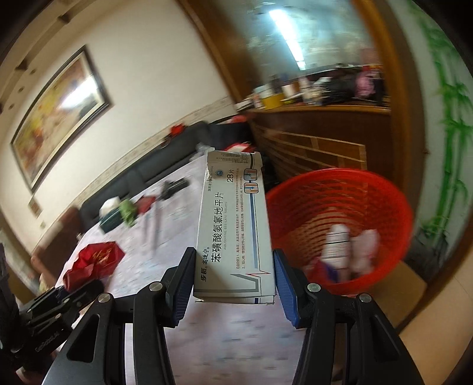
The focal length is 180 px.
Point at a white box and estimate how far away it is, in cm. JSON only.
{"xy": [233, 262], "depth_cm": 11.0}
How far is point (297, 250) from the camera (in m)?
0.267
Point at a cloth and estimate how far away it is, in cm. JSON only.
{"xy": [220, 342], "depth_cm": 15.6}
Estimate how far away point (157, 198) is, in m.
0.620
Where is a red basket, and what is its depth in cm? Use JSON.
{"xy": [304, 206], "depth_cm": 28.9}
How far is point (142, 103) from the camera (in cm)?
148.9
